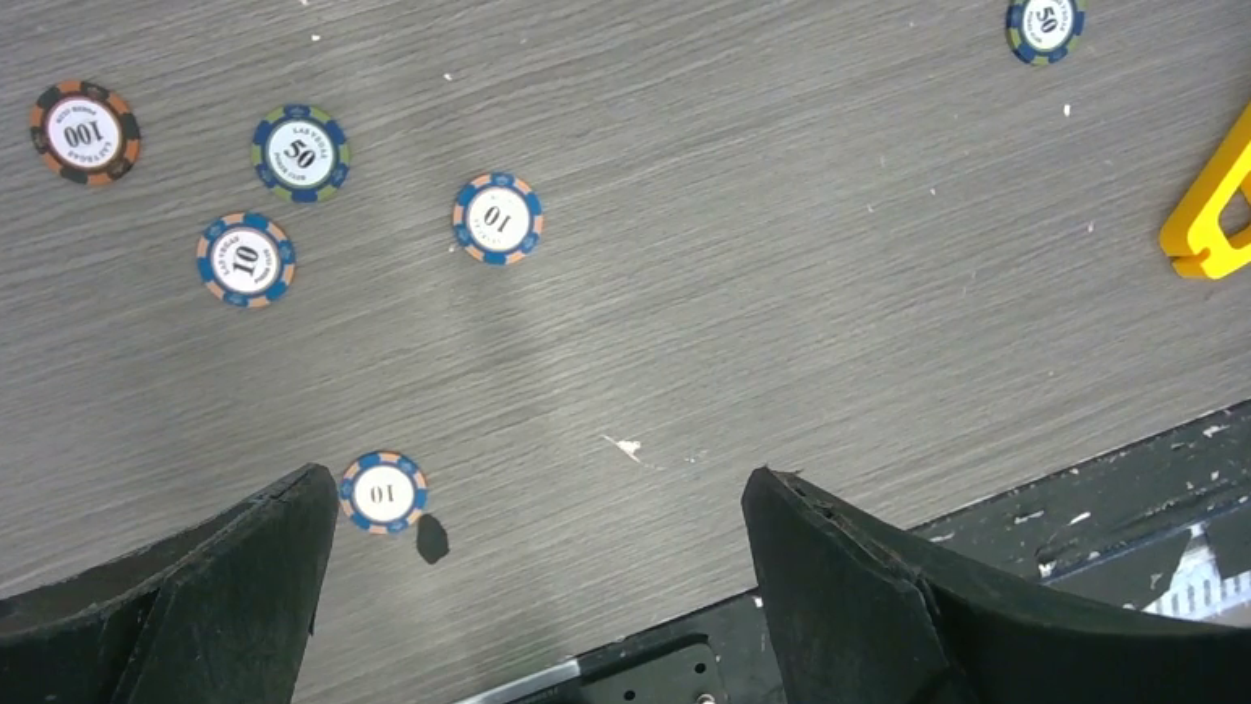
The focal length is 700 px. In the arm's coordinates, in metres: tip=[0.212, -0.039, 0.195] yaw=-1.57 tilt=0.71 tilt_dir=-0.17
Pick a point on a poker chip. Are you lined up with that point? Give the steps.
Poker chip: pixel (85, 128)
Where the gripper would land if lowered straight down: (497, 362)
Error right in the picture ~ -0.167 m
Error up in the picture ~ 0.099 m
Picture right, in the arm's axes = (cos(yaw), sin(yaw)) = (cos(-1.57), sin(-1.57)) = (0.001, -1.000)
Picture up, in the arm's axes = (-sin(yaw), cos(yaw)) = (1.000, 0.001)
Move = error right * picture right + error up * picture up = -0.167 * (0.001, -1.000) + 0.099 * (1.000, 0.001) = (0.099, 0.167) m
New position = tip + move = (0.212, -0.039) + (0.099, 0.167) = (0.311, 0.128) m
Distance to move = sqrt(0.099**2 + 0.167**2) = 0.194 m
Lined up (within 0.02 m)? 0.194 >= 0.02, so no
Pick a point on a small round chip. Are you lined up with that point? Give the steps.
Small round chip: pixel (247, 252)
Where the gripper would land if lowered straight down: (497, 362)
Error right in the picture ~ -0.108 m
Error up in the picture ~ 0.050 m
Picture right, in the arm's axes = (cos(yaw), sin(yaw)) = (cos(-1.57), sin(-1.57)) = (0.001, -1.000)
Picture up, in the arm's axes = (-sin(yaw), cos(yaw)) = (1.000, 0.001)
Move = error right * picture right + error up * picture up = -0.108 * (0.001, -1.000) + 0.050 * (1.000, 0.001) = (0.050, 0.108) m
New position = tip + move = (0.212, -0.039) + (0.050, 0.108) = (0.262, 0.069) m
Distance to move = sqrt(0.050**2 + 0.108**2) = 0.119 m
Lined up (within 0.02 m)? 0.119 >= 0.02, so no
